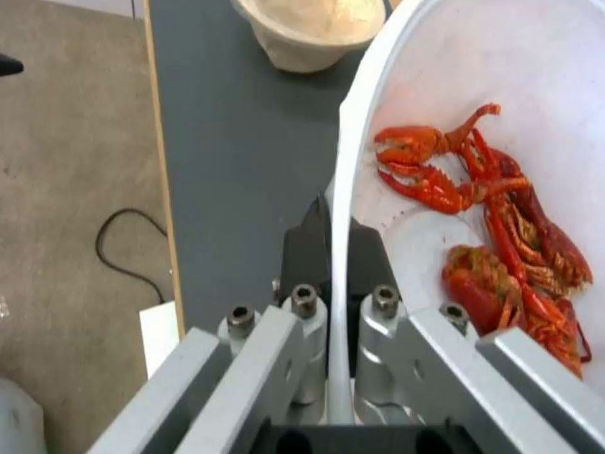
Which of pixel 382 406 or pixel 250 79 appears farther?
pixel 250 79

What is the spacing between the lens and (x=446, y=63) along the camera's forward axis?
0.157m

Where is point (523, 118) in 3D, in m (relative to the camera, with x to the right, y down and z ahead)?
(0.135, -0.050, 0.186)

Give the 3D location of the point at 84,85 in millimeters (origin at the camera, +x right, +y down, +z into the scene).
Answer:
(-834, -407, 1170)

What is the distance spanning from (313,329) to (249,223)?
24.0cm

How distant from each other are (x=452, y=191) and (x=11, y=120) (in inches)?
54.03

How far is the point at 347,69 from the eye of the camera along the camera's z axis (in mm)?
448

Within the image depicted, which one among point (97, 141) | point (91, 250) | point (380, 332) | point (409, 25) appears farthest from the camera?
point (97, 141)

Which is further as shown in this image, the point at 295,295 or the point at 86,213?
the point at 86,213

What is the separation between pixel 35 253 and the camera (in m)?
0.926

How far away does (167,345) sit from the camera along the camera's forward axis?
0.913m

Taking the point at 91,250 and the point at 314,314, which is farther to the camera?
the point at 91,250

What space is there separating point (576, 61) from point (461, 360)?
171 millimetres

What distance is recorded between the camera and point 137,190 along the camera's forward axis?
109.2 centimetres

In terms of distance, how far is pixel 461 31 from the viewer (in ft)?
0.493

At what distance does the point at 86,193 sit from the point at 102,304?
298 mm

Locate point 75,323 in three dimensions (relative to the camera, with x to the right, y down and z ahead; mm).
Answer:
(-674, 216, 908)

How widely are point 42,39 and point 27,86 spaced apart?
193 mm

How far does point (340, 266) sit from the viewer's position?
9.7cm

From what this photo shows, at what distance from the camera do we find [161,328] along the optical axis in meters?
0.928

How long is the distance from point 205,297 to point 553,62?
0.910 ft

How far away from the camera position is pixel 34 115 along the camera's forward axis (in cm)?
105.7

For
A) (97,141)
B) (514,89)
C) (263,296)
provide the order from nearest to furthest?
(514,89) → (263,296) → (97,141)
